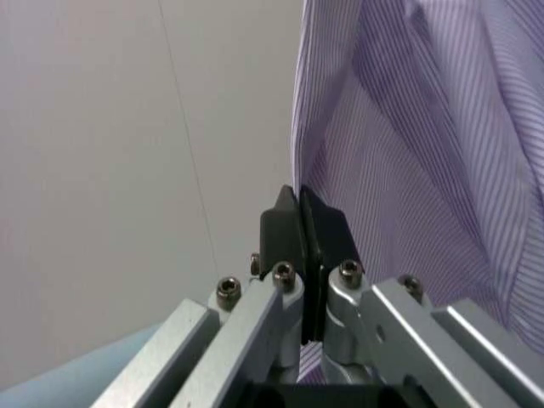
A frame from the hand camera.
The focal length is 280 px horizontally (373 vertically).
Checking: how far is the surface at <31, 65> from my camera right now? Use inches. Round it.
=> approx. 21 inches
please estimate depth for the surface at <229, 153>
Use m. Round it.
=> approx. 0.54 metres
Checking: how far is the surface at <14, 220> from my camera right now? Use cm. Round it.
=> approx. 48 centimetres
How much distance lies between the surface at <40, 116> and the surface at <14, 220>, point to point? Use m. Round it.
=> approx. 0.15 metres
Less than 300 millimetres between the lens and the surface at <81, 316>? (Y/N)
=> N
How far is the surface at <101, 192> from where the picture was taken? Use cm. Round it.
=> approx. 50 centimetres
